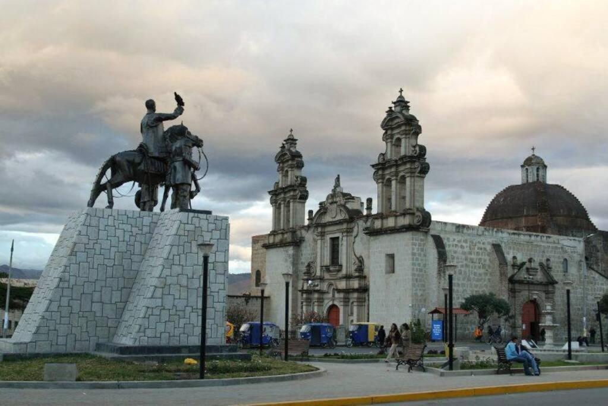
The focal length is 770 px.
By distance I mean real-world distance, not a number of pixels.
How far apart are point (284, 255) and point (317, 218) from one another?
176 inches

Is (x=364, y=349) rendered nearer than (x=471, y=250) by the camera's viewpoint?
Yes

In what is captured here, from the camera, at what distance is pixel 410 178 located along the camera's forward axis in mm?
43562

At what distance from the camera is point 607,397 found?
14609mm

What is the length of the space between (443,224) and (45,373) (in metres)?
31.9

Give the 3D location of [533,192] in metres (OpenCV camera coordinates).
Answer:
(16.84, -0.79, 56.53)

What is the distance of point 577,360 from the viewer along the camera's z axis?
953 inches

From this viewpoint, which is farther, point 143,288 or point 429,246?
point 429,246

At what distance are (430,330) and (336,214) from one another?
424 inches

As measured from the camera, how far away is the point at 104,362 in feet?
59.4

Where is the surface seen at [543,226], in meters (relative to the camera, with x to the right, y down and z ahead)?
(17.00, 1.69, 54.66)

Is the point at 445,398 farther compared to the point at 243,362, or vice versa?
the point at 243,362

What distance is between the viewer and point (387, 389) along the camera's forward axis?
15539 mm

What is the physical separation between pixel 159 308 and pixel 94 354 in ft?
6.72

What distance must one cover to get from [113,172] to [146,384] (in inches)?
357

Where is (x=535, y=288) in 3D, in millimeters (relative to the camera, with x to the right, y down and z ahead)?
(13920, 5153, 46375)

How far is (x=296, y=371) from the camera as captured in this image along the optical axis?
1817 cm

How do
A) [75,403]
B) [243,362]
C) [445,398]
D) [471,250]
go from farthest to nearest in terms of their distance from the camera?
[471,250], [243,362], [445,398], [75,403]

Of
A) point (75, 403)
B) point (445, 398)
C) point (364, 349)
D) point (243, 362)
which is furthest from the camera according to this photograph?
point (364, 349)

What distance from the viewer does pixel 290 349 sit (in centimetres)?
2511

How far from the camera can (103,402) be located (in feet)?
41.9

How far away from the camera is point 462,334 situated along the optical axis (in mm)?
43156

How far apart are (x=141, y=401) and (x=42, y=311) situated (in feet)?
27.1
